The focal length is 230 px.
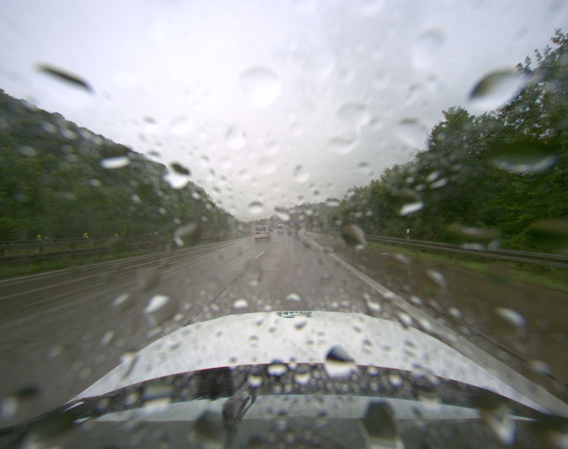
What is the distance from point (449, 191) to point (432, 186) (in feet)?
8.56

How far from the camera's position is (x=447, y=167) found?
15.3 metres

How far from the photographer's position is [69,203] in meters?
40.9

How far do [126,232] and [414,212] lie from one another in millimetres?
53573

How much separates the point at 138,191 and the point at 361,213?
5577 cm

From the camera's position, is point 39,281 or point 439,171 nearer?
point 39,281

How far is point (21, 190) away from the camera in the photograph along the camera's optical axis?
33.0 meters

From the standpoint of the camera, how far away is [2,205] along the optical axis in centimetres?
2973

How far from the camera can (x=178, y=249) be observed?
20.8 metres

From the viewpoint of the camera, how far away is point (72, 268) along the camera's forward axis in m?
10.7

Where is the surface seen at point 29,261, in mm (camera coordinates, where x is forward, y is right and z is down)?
(9538, -10338, 1505)

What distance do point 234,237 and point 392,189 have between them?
27.6m

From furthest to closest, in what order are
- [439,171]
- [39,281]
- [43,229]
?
[43,229], [439,171], [39,281]

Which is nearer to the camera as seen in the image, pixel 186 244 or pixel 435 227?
pixel 435 227

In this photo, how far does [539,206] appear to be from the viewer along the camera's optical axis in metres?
9.70

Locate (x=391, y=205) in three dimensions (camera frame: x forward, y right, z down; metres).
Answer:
(23.89, 11.62, -2.05)

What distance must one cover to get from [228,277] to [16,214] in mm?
41132

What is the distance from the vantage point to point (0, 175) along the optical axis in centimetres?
3172

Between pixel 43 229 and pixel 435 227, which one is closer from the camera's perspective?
pixel 435 227

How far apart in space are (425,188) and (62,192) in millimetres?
64557

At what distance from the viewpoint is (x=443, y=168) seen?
49.6 ft

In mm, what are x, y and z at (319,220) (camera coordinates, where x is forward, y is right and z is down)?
(78947, 12661, -1434)

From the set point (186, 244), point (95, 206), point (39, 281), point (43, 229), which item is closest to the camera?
point (39, 281)
